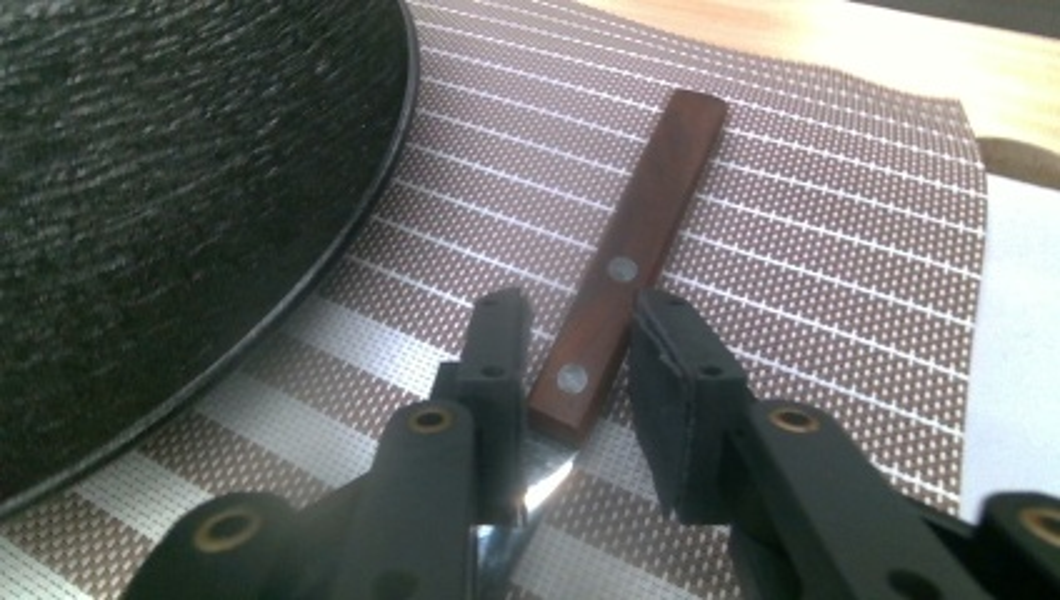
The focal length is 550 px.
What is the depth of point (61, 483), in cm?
8.2
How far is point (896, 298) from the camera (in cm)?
11.8
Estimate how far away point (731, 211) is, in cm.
13.2
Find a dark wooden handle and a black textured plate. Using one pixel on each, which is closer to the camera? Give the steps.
Dark wooden handle: at (568, 393), depth ≈ 8.9 cm
Black textured plate: at (208, 116), depth ≈ 14.6 cm
Comparison: 8.9 < 14.6
Answer: dark wooden handle
